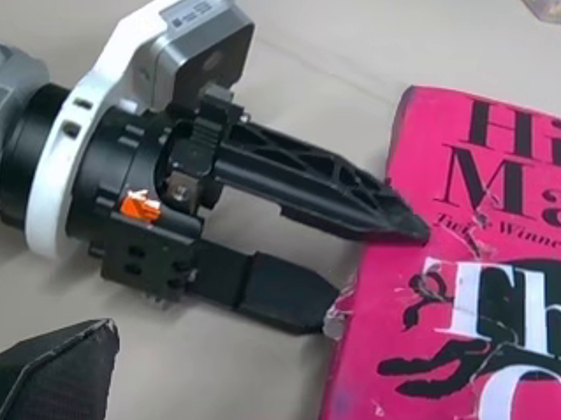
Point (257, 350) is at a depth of 24.8 centimetres.
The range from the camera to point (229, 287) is 25.1 centimetres.
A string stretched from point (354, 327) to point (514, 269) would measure 6.2 centimetres.
